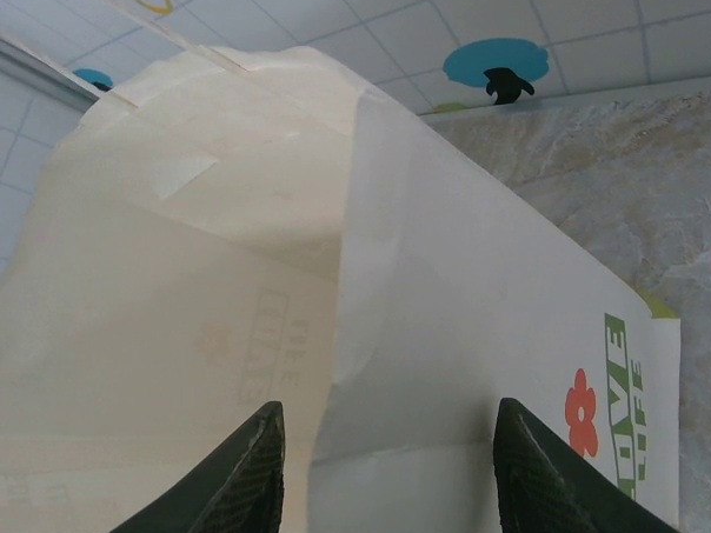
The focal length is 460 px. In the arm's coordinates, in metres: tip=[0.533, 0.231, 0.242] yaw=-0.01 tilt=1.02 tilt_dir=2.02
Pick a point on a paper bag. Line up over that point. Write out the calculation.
Paper bag: pixel (365, 252)
Where the gripper would land: (391, 424)
Error right in the picture ~ 0.011 m (measured parallel to the ground, though from here the point appears left of the landing spot)
Error up in the picture ~ 0.027 m
Picture right, in the arm's axes = (cos(yaw), sin(yaw)) = (cos(-0.01), sin(-0.01)) = (1.000, -0.010)
Picture up, in the arm's axes = (-sin(yaw), cos(yaw)) = (0.010, 1.000)
Move = error right * picture right + error up * picture up = 0.011 * (1.000, -0.010) + 0.027 * (0.010, 1.000) = (0.011, 0.027) m
Goal = tip + move = (0.533, 0.231) + (0.011, 0.027) = (0.544, 0.258) m
Length of the move = sqrt(0.011**2 + 0.027**2) = 0.029 m
Lined up before the move (within 0.02 m)? 0.029 >= 0.02, so no
